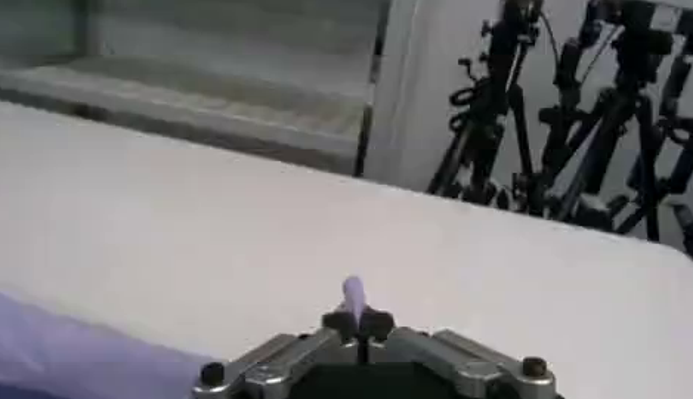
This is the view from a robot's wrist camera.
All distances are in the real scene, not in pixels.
How much distance lies between the spot at pixel <62, 240> and the spot at pixel <671, 101>, point to point?

121.7cm

How far is the spot at pixel <566, 34> from me, looking through this camera?

137.0cm

How far is the spot at pixel <608, 132> from where the picture was taken?

104.5cm

